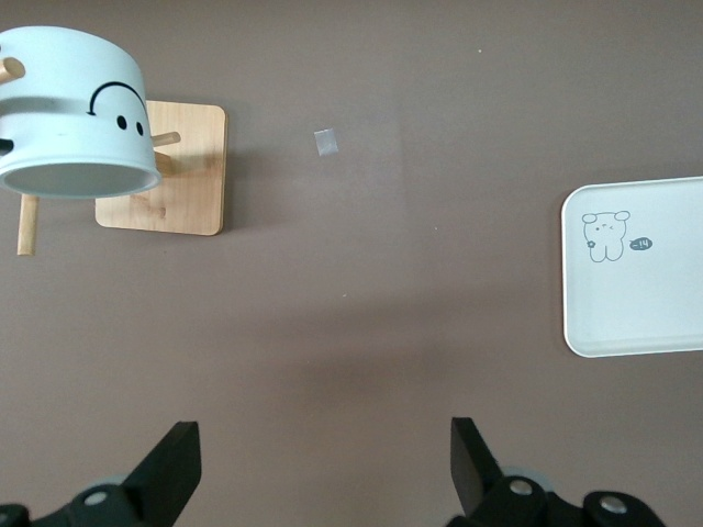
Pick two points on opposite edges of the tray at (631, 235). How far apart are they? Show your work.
True size ≈ 21.7 cm
Edges: (631, 182), (635, 353)
Size in pixels = sqrt((635 - 631)^2 + (353 - 182)^2) = 171 px
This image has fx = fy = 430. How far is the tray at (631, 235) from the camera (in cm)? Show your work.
Distance from the camera = focal length * true size / size in pixels = 430 * 21.7 / 171 = 54.6 cm
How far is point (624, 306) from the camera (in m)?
0.541
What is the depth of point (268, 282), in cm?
54.9
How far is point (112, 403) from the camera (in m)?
0.571
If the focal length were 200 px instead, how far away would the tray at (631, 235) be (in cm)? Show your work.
Distance from the camera = focal length * true size / size in pixels = 200 * 21.7 / 171 = 25.4 cm
